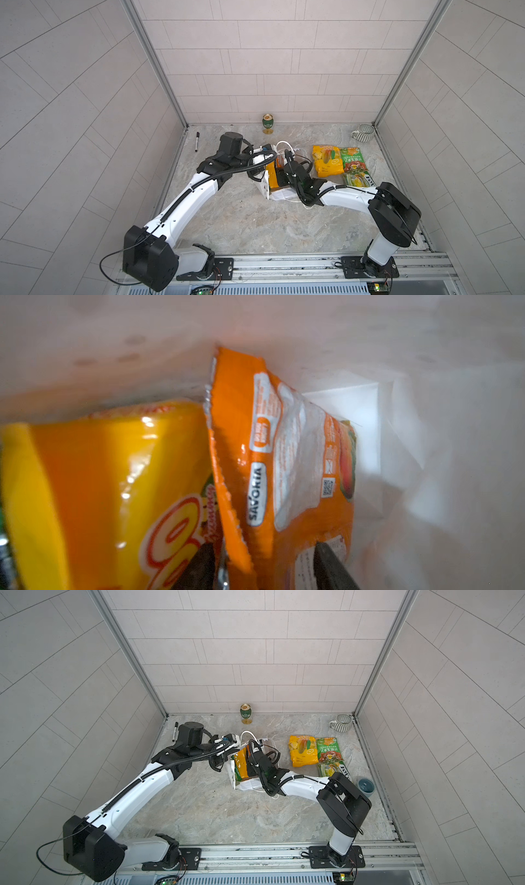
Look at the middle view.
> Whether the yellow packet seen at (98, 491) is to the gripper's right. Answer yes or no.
no
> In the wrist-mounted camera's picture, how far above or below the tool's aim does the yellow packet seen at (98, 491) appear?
Approximately 4.2 centimetres up.
